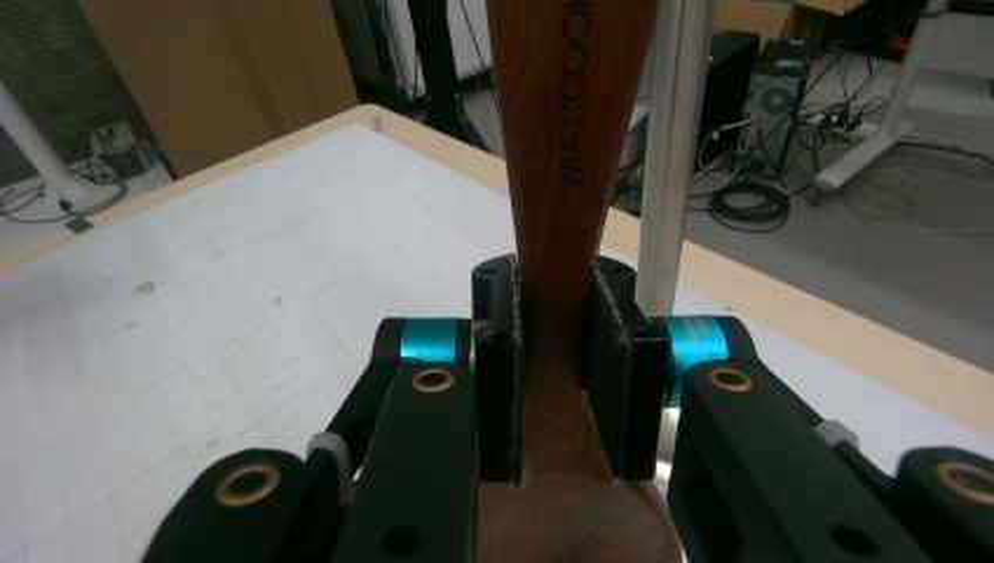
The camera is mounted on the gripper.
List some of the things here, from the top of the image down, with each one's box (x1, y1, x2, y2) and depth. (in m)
brown cardboard box: [80, 0, 356, 176]; 1.741 m
metal pole: [635, 0, 713, 317]; 0.172 m
metal pole: [0, 82, 84, 202]; 1.901 m
coiled black cable: [708, 181, 790, 232]; 1.500 m

